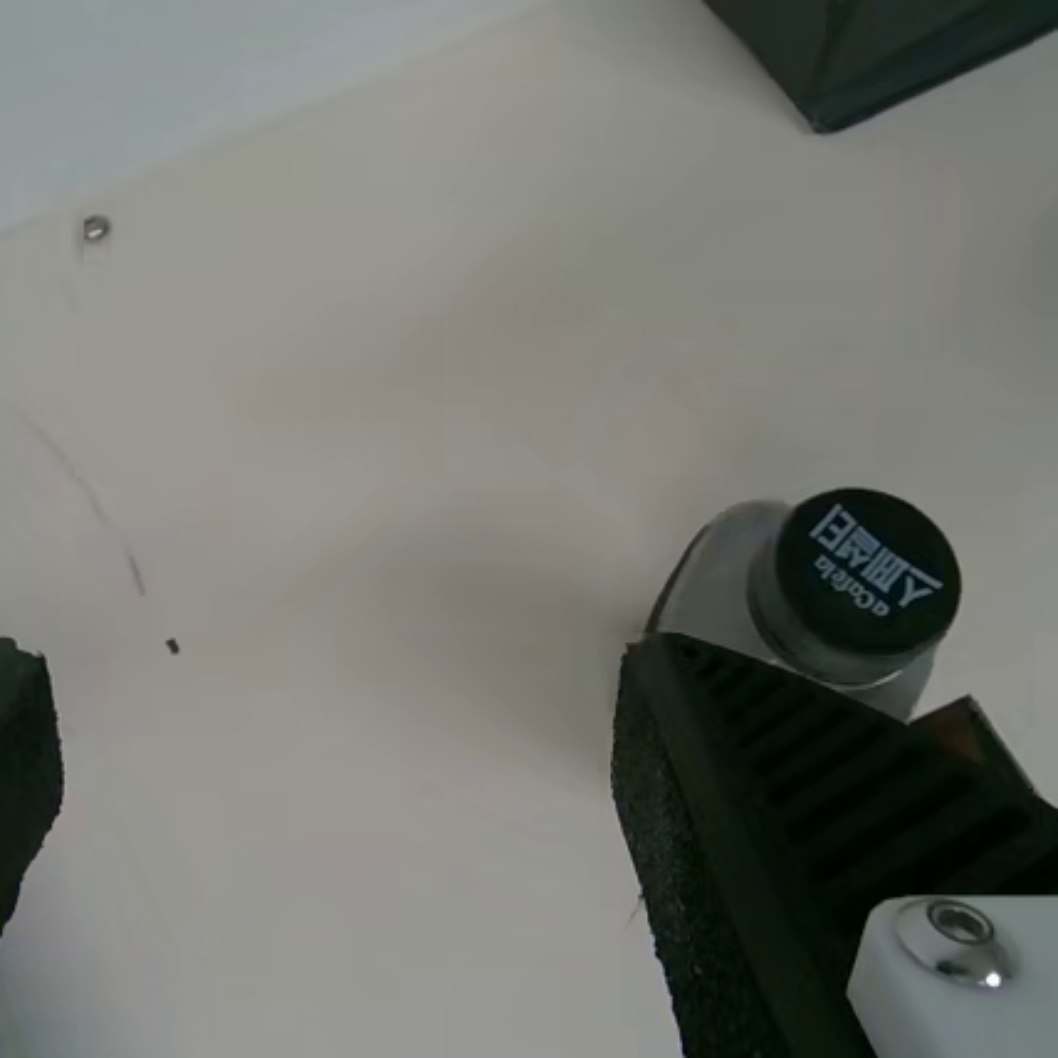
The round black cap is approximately 3.7 centimetres in width.
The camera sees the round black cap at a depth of 19.8 centimetres.
